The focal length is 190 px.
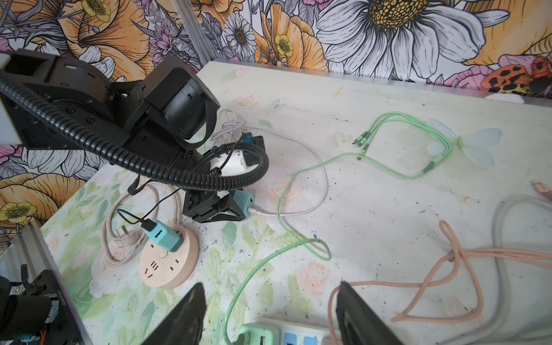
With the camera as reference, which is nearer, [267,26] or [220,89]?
[267,26]

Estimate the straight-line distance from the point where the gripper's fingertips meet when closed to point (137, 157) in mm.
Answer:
116

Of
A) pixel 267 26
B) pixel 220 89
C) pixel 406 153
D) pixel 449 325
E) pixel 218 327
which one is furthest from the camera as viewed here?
pixel 220 89

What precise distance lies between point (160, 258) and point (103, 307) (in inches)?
5.76

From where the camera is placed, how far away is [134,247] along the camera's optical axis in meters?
0.378

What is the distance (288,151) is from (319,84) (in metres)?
0.212

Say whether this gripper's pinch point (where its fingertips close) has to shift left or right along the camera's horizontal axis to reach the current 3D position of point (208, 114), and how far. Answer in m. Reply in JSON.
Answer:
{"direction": "left", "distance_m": 0.074}

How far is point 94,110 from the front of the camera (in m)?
0.179

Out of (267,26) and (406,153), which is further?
(267,26)

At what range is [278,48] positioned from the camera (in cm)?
57.8

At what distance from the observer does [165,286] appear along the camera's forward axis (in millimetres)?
317

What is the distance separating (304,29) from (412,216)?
1.577ft

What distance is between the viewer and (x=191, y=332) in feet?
0.251

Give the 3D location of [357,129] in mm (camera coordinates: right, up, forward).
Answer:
(179, 101, 396)

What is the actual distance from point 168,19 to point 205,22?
11.5 centimetres

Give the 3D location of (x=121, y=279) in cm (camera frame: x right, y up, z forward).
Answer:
(-28.7, -17.4, 37.1)

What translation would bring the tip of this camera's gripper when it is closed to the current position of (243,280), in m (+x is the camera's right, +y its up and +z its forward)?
(-0.043, -0.097, 0.217)

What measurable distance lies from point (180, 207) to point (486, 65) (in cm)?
64.9

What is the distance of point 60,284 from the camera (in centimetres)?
40.2

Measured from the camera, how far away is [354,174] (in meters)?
0.350

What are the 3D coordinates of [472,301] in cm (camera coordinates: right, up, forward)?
(24.3, -13.3, 23.1)

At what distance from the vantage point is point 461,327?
0.223 meters

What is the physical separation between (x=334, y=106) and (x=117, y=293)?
0.568 meters

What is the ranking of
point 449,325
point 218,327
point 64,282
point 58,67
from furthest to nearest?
point 64,282
point 218,327
point 449,325
point 58,67

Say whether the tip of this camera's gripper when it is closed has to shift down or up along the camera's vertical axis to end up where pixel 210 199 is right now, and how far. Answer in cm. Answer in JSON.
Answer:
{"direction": "up", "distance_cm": 2.8}

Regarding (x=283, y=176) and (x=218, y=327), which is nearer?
(x=218, y=327)

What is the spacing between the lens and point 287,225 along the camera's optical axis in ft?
1.103
